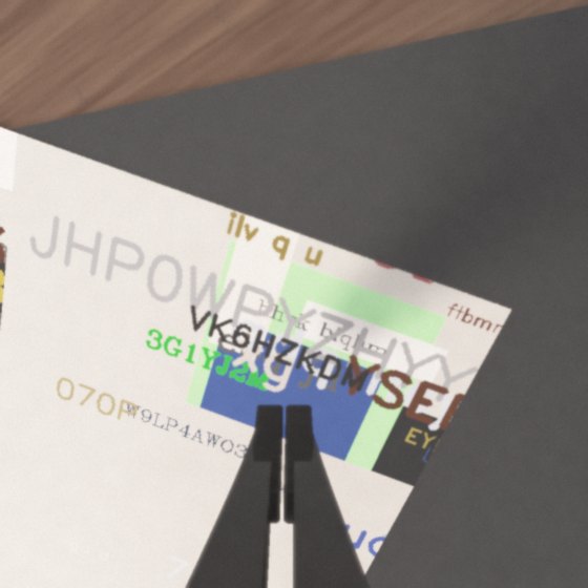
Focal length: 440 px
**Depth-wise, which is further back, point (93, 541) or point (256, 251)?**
Point (93, 541), I'd say.

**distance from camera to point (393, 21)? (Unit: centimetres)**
Roughly 9.5 cm from the viewpoint.

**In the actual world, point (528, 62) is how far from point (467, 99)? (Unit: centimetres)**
About 1.3 cm, straight-line.

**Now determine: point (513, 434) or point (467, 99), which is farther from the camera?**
Point (513, 434) is deeper.

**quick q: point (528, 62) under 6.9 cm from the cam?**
no

